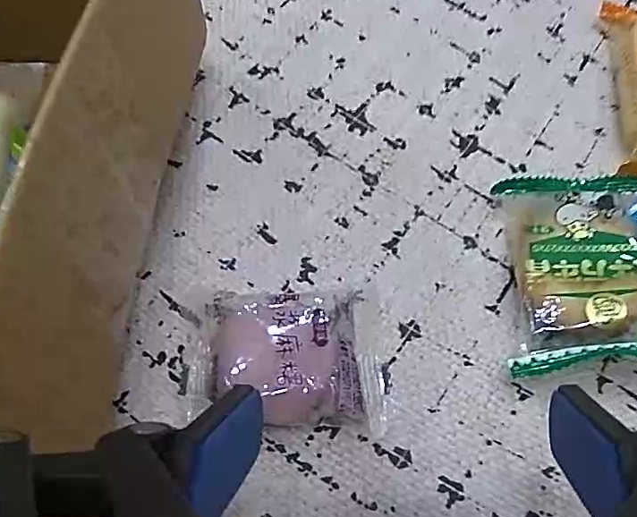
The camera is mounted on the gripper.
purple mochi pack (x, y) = (293,359)
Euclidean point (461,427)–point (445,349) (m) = 0.027
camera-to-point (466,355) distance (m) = 0.212
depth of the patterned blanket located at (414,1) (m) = 0.282
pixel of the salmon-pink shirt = no salmon-pink shirt visible
